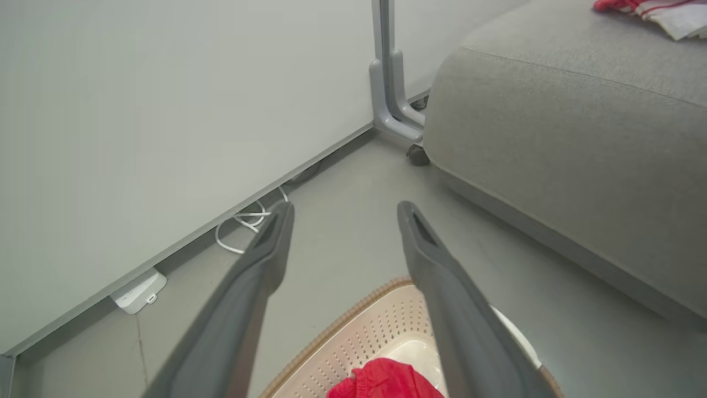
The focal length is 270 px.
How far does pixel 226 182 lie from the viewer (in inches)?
22.31

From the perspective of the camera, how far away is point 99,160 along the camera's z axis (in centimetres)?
40.4

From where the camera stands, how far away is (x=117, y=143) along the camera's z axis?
41.1cm

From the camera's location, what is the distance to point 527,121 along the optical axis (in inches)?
14.20

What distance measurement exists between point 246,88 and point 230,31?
0.10 m

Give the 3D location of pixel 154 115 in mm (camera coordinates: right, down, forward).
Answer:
(-321, -120, 426)

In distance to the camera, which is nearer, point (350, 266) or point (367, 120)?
point (350, 266)

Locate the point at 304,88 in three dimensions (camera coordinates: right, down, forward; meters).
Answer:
(-0.106, -0.219, 0.579)

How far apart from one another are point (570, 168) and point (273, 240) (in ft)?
1.32

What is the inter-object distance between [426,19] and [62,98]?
0.77m

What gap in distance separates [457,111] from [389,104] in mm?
372

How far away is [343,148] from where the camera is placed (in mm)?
829

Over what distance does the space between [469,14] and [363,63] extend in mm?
432

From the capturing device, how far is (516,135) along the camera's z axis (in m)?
0.38

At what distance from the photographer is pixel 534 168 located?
38.0 cm

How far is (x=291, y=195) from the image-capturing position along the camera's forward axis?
0.72 m

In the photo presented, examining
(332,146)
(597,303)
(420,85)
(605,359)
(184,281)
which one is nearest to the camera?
(605,359)

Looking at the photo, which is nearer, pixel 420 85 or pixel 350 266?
pixel 350 266

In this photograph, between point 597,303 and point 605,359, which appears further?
point 597,303

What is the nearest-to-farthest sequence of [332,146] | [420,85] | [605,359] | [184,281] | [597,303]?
[605,359] → [597,303] → [184,281] → [332,146] → [420,85]

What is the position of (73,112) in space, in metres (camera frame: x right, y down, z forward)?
(-0.394, -0.108, 0.358)

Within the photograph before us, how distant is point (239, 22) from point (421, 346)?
1.981 feet

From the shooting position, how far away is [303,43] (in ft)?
1.74
